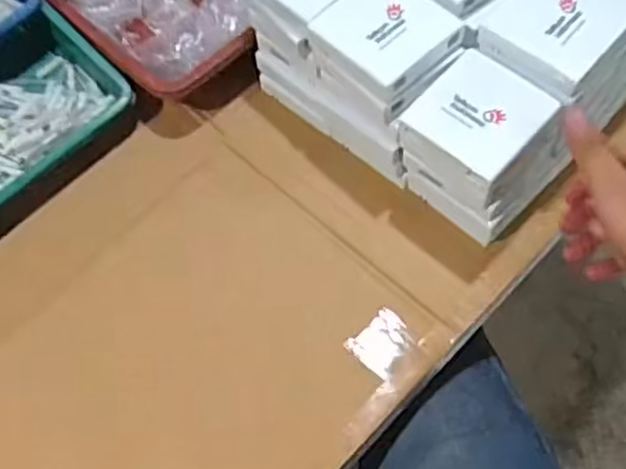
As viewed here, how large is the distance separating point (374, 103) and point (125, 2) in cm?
30.7

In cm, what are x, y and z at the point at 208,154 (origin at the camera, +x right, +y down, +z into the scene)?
(-9.5, -7.3, 65.0)

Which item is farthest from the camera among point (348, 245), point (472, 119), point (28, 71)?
point (28, 71)

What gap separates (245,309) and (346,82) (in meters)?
0.204

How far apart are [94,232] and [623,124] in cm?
46.3

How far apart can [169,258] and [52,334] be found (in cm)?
11.2

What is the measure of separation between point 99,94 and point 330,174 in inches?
8.93

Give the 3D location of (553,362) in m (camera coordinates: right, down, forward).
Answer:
(0.429, 0.228, 1.272)

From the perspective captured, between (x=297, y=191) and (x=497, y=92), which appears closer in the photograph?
(x=497, y=92)

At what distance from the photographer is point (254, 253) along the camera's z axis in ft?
2.026

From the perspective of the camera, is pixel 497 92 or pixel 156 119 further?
pixel 156 119

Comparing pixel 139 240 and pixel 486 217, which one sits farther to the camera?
pixel 139 240

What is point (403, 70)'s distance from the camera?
0.521 m

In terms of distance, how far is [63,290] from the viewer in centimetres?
59.3

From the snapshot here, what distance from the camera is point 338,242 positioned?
2.003ft

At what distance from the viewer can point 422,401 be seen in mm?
585

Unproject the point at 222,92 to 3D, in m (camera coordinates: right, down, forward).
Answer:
(-0.083, -0.131, 0.663)

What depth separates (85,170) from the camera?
641 mm

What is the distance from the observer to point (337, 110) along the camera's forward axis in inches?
23.43

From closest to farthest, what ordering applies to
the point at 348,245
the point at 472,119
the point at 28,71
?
the point at 472,119
the point at 348,245
the point at 28,71

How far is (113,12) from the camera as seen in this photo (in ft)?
2.272

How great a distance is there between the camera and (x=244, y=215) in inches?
24.79
